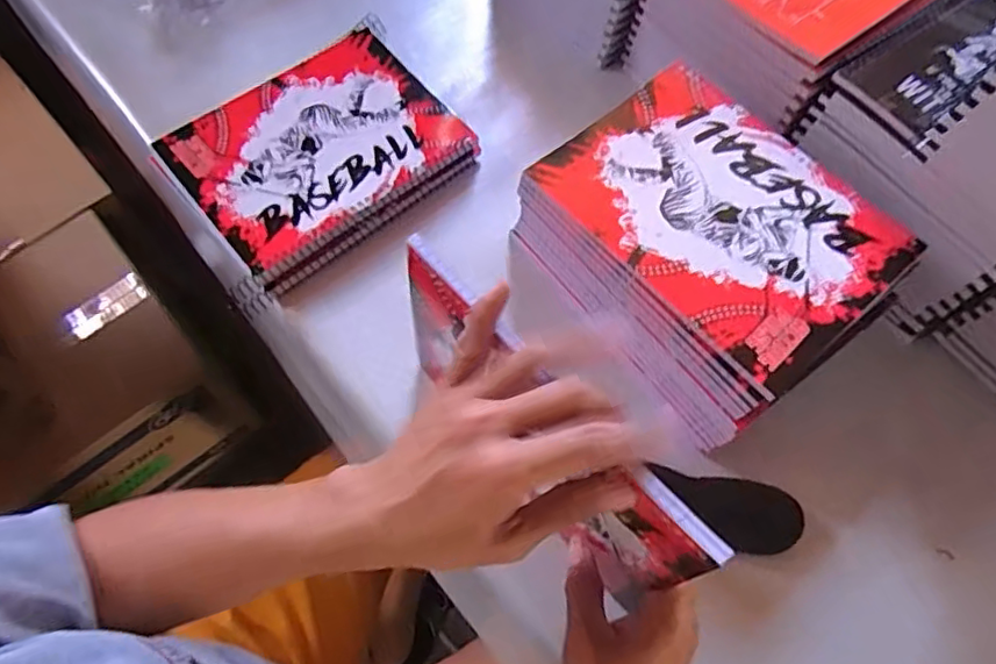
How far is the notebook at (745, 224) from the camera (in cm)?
41.3
